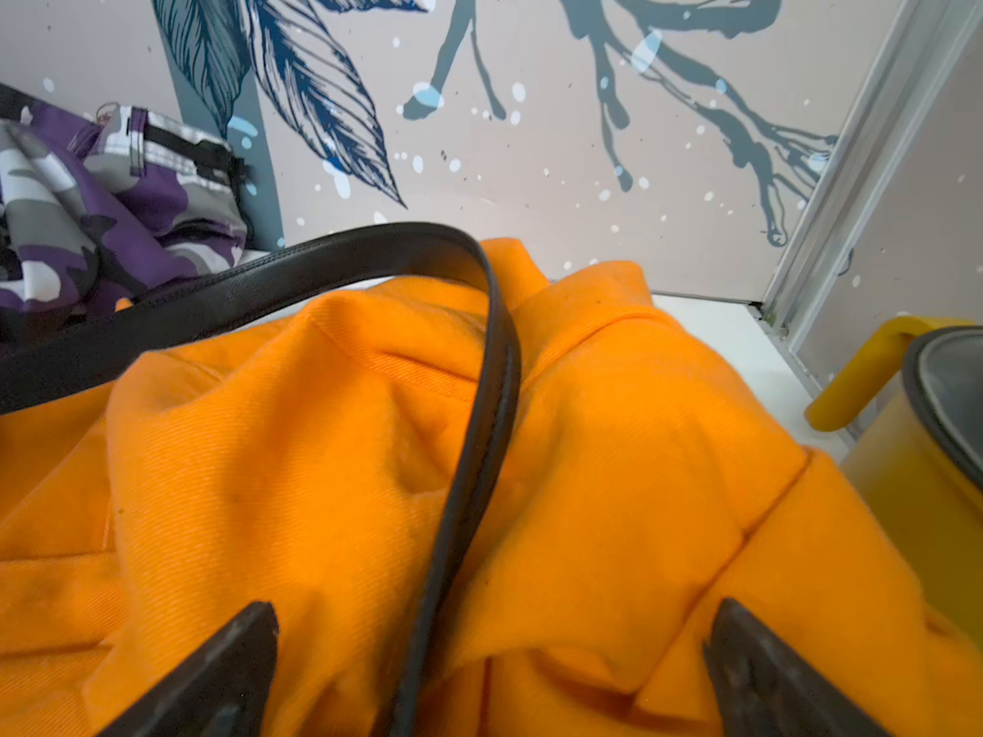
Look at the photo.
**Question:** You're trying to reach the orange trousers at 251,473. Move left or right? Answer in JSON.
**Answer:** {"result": "left"}

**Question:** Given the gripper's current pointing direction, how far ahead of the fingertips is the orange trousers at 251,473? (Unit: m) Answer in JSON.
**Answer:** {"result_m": 0.039}

